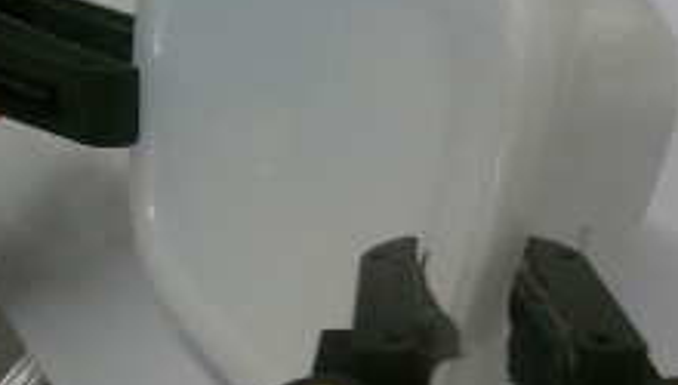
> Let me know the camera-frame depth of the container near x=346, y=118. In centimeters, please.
13.1
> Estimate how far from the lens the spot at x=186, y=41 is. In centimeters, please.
17.5
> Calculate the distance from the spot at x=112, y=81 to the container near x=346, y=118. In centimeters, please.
7.4
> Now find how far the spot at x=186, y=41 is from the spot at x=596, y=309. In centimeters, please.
12.9
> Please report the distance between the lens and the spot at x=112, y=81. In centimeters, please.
17.6
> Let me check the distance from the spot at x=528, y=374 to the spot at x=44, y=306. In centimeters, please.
24.7
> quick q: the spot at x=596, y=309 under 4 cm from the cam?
No
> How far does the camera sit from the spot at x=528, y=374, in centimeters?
8.4
